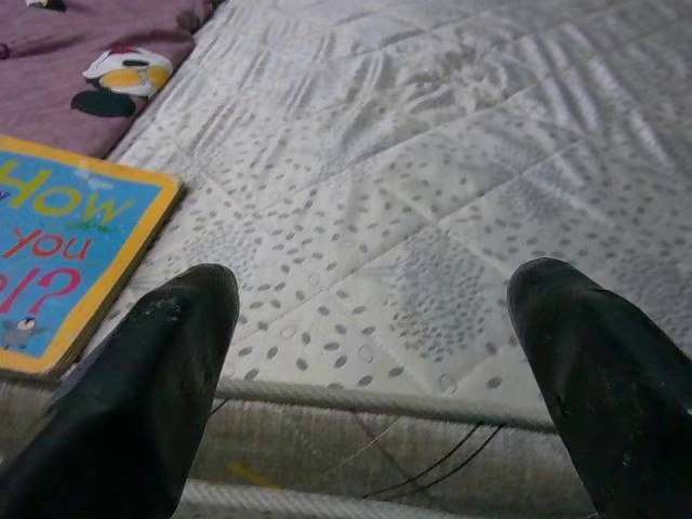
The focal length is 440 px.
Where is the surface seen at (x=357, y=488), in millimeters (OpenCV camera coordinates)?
(5, 126, 244)

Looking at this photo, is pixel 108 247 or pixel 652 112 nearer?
pixel 108 247

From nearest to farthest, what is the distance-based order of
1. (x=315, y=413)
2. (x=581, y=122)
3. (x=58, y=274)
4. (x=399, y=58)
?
(x=315, y=413), (x=58, y=274), (x=581, y=122), (x=399, y=58)

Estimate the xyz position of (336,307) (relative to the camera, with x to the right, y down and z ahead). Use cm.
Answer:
(-0.8, 3.0, 27.9)

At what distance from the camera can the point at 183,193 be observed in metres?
0.367

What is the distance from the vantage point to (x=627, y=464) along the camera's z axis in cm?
6.2

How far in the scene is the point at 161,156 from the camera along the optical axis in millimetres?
405

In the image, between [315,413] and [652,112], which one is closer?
[315,413]

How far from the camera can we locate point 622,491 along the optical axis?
0.210 ft

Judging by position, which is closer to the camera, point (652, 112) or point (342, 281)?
point (342, 281)

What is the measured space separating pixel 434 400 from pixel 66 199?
301 millimetres

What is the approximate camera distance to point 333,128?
1.406 ft

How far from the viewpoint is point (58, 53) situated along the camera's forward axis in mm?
495

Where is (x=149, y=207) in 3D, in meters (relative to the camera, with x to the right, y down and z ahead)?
(-0.154, -0.042, 0.340)

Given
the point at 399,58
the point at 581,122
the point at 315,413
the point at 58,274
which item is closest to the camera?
the point at 315,413

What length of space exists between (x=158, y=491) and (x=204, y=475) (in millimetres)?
216

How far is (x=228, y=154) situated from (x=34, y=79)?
0.782 ft

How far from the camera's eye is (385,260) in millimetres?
306

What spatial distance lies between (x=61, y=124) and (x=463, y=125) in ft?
1.226

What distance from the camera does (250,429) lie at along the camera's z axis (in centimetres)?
23.7

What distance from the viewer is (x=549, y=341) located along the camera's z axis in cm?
8.2

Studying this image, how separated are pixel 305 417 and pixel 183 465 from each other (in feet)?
0.555

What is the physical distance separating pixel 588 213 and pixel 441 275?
0.135 metres
